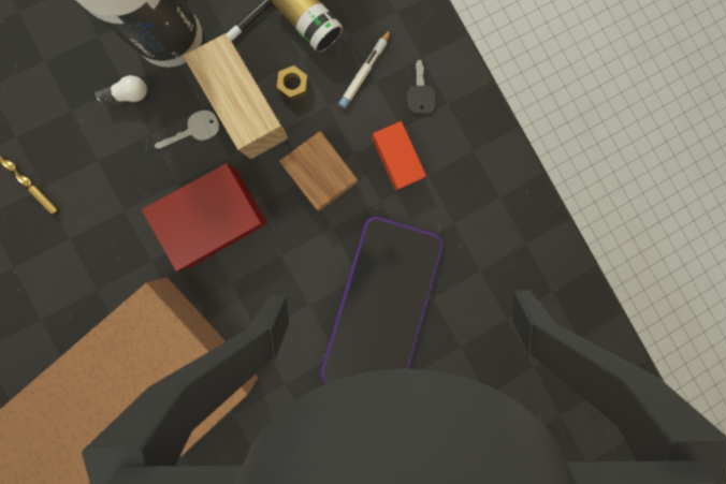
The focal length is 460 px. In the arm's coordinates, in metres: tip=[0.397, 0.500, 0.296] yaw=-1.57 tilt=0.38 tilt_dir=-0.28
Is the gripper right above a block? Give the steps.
Block: at (319, 171)
Where the gripper would land: (368, 260)
Error right in the picture ≈ -0.042 m
Error up in the picture ≈ 0.080 m
Picture right, in the arm's axes = (cos(yaw), sin(yaw)) = (cos(-1.57), sin(-1.57)) = (0.001, -1.000)
Picture up, in the arm's axes = (-sin(yaw), cos(yaw)) = (1.000, 0.001)
Move = error right * picture right + error up * picture up = -0.042 * (0.001, -1.000) + 0.080 * (1.000, 0.001) = (0.080, 0.042) m
New position = tip + move = (0.397, 0.500) + (0.080, 0.042) = (0.477, 0.542) m
Distance to move = sqrt(0.080^2 + 0.042^2) = 0.090 m
Lined up (within 0.02 m)? 0.090 >= 0.02, so no
